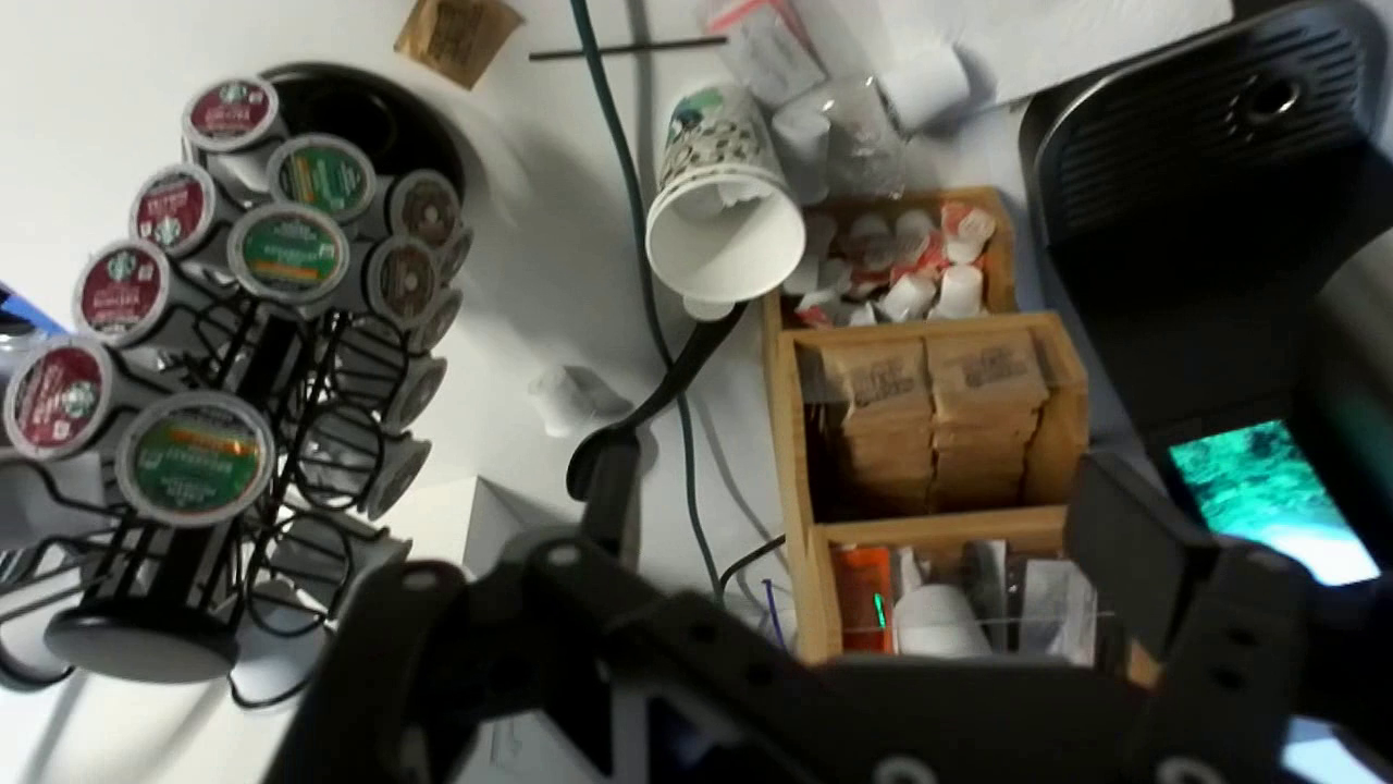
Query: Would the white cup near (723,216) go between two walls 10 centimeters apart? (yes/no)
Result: Yes.
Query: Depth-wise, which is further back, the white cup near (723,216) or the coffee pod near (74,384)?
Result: white cup
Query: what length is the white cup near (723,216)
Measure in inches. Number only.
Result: 4.9
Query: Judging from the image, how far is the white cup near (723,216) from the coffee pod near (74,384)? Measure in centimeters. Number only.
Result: 32.3
